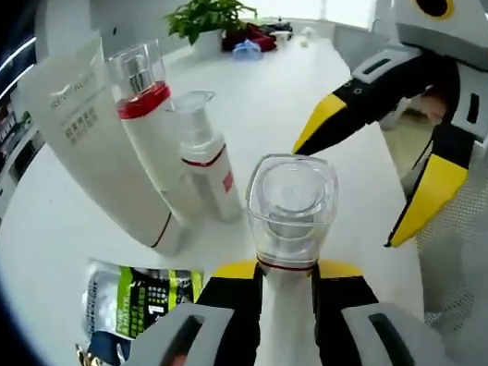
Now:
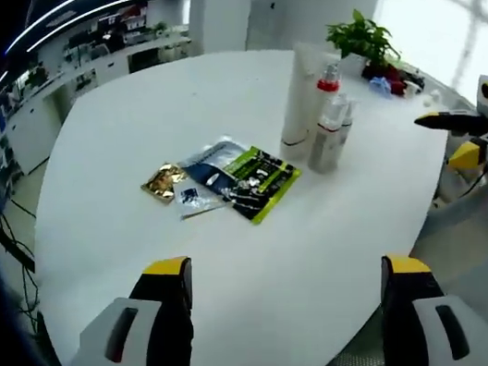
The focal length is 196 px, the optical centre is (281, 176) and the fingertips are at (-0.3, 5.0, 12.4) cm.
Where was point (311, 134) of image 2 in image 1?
[182, 186]
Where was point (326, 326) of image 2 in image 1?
out of view
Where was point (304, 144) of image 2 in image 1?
[177, 217]
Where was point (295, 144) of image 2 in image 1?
[162, 234]
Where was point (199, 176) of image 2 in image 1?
[108, 355]
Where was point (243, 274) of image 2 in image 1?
out of view
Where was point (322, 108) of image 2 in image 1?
[167, 137]
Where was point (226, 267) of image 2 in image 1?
out of view
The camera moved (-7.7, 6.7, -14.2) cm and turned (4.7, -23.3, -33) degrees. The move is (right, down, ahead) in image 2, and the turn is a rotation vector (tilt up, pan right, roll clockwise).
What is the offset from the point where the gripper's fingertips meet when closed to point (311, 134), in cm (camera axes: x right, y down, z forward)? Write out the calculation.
Match in image 1: (182, 186)
Lens distortion: too large to triangulate
Depth ~ 31.0 cm
Right of the camera ~ 5.0 cm
Down from the camera ~ -6.7 cm
From the fingertips = (right, down, depth) - fingertips = (5.0, -6.7, 31.0) - (-0.3, 5.0, 12.4) = (5.3, -11.7, 18.6) cm
If I closed now, would that point be between the fingertips? no
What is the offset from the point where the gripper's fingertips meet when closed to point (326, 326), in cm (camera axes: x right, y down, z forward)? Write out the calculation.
Match in image 1: out of view, so can't triangulate
Depth ~ 15.3 cm
Right of the camera ~ 4.7 cm
Down from the camera ~ 15.4 cm
From the fingertips = (right, down, depth) - fingertips = (4.7, 15.4, 15.3) - (-0.3, 5.0, 12.4) = (5.0, 10.4, 2.9) cm
If I closed now, would that point be between the fingertips? no
